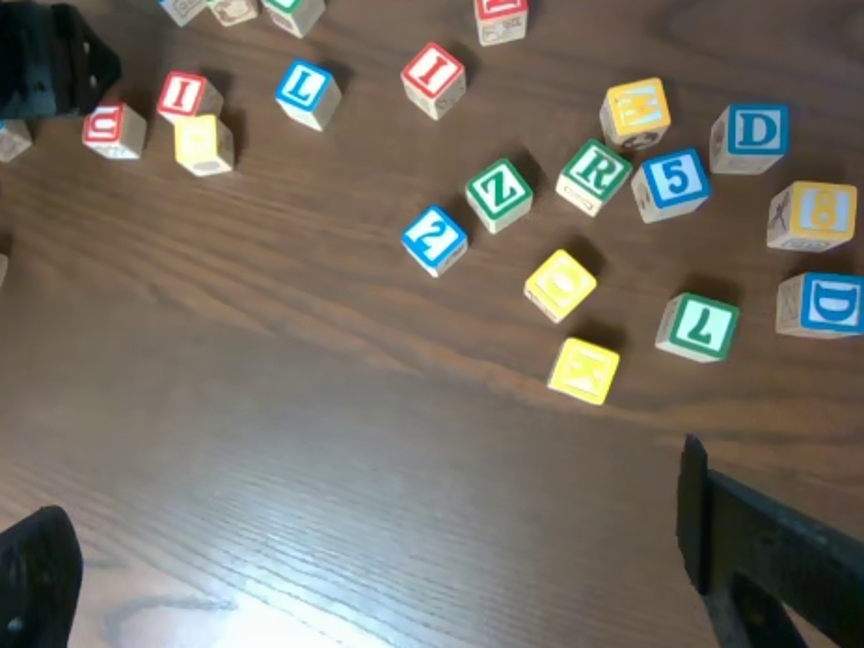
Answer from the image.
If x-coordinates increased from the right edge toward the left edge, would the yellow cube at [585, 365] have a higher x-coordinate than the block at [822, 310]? yes
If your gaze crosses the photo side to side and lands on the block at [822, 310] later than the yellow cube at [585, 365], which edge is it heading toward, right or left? right
